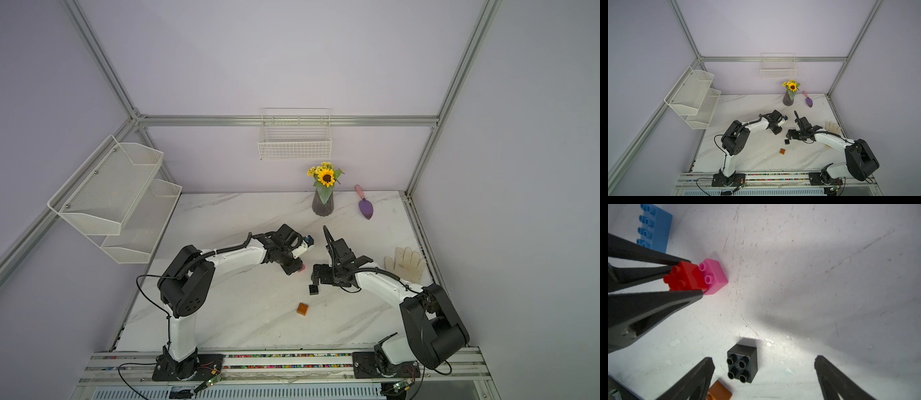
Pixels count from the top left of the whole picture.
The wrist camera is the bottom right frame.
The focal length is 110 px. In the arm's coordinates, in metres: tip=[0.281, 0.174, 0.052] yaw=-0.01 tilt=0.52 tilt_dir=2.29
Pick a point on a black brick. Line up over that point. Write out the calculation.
Black brick: pixel (742, 365)
Where the gripper would land: (774, 342)
Offset right in the image: about -0.033 m
Offset up in the image: about -0.021 m
Image right, in the arm's axes = (cos(yaw), sin(yaw)) = (cos(-0.01), sin(-0.01)) = (1.000, -0.010)
Image up, in the arm's axes = (-sin(yaw), cos(yaw)) = (0.010, 1.000)
Move = offset right * image right + offset up * image up = -0.033 * (1.000, -0.010) + (-0.021) * (0.010, 1.000) = (-0.033, -0.021) m
New position = tip + move = (0.281, 0.174) + (-0.033, -0.021) = (0.248, 0.153) m
Length of the move = sqrt((-0.033)^2 + (-0.021)^2) = 0.039 m
Lined up before the move (within 0.02 m)? 0.039 >= 0.02, so no
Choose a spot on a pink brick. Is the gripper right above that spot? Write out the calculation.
Pink brick: pixel (714, 277)
Where the gripper would land: (774, 342)
Offset right in the image: about -0.067 m
Offset up in the image: about 0.072 m
Image right, in the arm's axes = (cos(yaw), sin(yaw)) = (cos(-0.01), sin(-0.01)) = (1.000, -0.010)
Image up, in the arm's axes = (-sin(yaw), cos(yaw)) = (0.010, 1.000)
Move = offset right * image right + offset up * image up = -0.067 * (1.000, -0.010) + 0.072 * (0.010, 1.000) = (-0.066, 0.073) m
New position = tip + move = (0.281, 0.174) + (-0.066, 0.073) = (0.215, 0.247) m
Length of the move = sqrt((-0.066)^2 + 0.073^2) = 0.098 m
Lined up (within 0.02 m)? 0.098 >= 0.02, so no
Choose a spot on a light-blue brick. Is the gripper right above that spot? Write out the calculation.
Light-blue brick: pixel (656, 227)
Where the gripper would land: (774, 342)
Offset right in the image: about -0.172 m
Offset up in the image: about 0.142 m
Image right, in the arm's axes = (cos(yaw), sin(yaw)) = (cos(-0.01), sin(-0.01)) = (1.000, -0.010)
Image up, in the arm's axes = (-sin(yaw), cos(yaw)) = (0.010, 1.000)
Move = offset right * image right + offset up * image up = -0.172 * (1.000, -0.010) + 0.142 * (0.010, 1.000) = (-0.171, 0.144) m
New position = tip + move = (0.281, 0.174) + (-0.171, 0.144) = (0.110, 0.318) m
Length of the move = sqrt((-0.171)^2 + 0.144^2) = 0.224 m
Lined up (within 0.02 m)? 0.224 >= 0.02, so no
